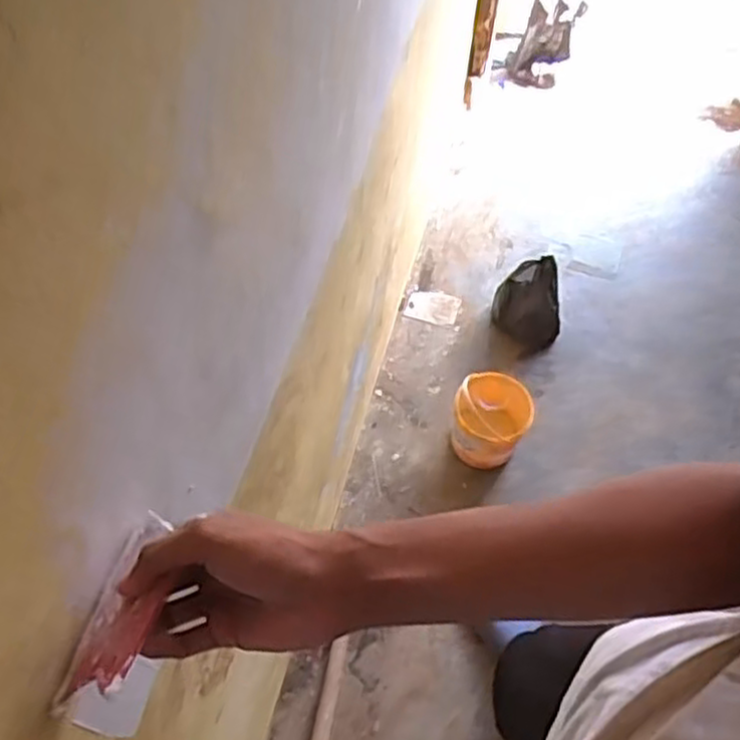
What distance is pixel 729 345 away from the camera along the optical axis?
5.878 feet

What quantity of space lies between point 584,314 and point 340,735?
3.515ft

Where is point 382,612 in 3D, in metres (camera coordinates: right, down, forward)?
(0.006, 0.129, 0.394)

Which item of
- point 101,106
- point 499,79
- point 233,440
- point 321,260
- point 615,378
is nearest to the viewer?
point 101,106

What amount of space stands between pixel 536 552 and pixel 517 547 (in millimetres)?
11

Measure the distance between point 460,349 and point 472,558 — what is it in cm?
130.6

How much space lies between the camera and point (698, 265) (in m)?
1.882

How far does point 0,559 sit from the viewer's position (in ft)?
1.127

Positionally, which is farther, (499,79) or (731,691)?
(499,79)

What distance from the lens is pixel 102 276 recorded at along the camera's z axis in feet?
1.241

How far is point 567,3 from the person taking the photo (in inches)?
82.94

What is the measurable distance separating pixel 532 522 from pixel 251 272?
1.016ft

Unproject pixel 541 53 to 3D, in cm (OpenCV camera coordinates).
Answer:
(49.0, -90.1, 216.3)

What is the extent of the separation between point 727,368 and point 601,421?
0.347 m

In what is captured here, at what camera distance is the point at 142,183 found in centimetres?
39.4

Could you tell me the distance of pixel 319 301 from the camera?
0.900 m

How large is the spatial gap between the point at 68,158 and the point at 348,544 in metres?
0.230

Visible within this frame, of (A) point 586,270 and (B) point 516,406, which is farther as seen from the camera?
(A) point 586,270

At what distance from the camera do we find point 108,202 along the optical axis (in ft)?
1.202

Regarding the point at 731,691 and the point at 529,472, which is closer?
the point at 731,691

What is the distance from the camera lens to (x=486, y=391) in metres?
1.534

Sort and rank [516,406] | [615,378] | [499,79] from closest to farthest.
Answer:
[516,406] < [615,378] < [499,79]

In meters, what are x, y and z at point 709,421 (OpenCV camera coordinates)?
(0.762, 0.116, 1.692)
